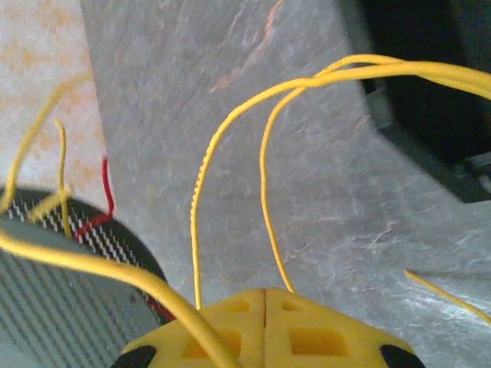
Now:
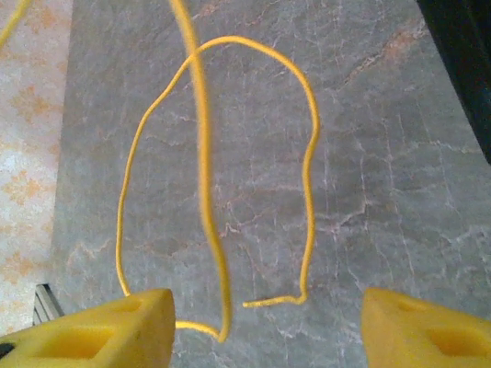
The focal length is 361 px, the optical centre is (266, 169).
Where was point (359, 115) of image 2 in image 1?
[368, 159]
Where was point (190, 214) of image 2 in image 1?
[253, 248]
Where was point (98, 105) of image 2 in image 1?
[144, 167]
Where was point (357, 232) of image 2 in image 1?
[389, 245]
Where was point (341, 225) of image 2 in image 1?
[376, 242]
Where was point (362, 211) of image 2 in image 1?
[389, 229]
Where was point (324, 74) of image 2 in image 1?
[332, 130]
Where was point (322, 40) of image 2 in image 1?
[325, 104]
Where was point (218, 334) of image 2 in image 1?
hidden
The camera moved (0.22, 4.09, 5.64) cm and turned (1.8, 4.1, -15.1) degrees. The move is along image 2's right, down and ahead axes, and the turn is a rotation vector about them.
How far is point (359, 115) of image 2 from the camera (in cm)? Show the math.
Same point in image 1: (368, 159)
Lens distortion: small
With the camera's turn undone = (368, 159) rotated by (-1.8, -4.1, 15.1) degrees = (339, 193)
Parallax in y = 193 − 115 = 78 px
Pixels from centre = 193 − 169 = 24 px
Depth = (focal length × move down − pixels from centre × move ahead) ÷ parallax = (361 × 4.09 − 24 × 5.64) ÷ 78 = (1476.49 − 135.36) ÷ 78 = 1341.13 ÷ 78 = 17.2 cm
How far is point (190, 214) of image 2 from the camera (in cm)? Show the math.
Same point in image 1: (253, 248)
Lens distortion: small
With the camera's turn undone = (253, 248) rotated by (-1.8, -4.1, 15.1) degrees = (205, 251)
Parallax in y = 251 − 214 = 37 px
Pixels from centre = 251 − 169 = 82 px
Depth = (focal length × move down − pixels from centre × move ahead) ÷ parallax = (361 × 4.09 − 82 × 5.64) ÷ 37 = (1476.49 − 462.48) ÷ 37 = 1014.01 ÷ 37 = 27.4 cm
